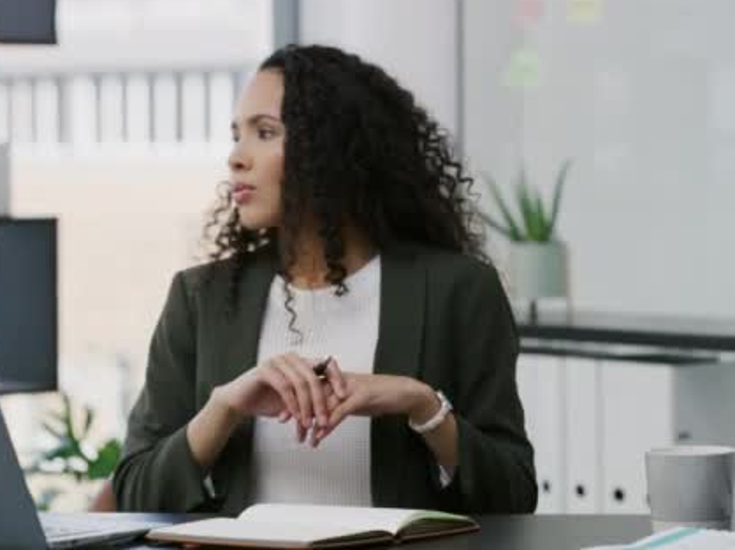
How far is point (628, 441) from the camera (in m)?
6.412
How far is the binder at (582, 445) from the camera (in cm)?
661.6
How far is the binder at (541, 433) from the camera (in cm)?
676.4
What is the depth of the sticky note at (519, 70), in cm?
763.3
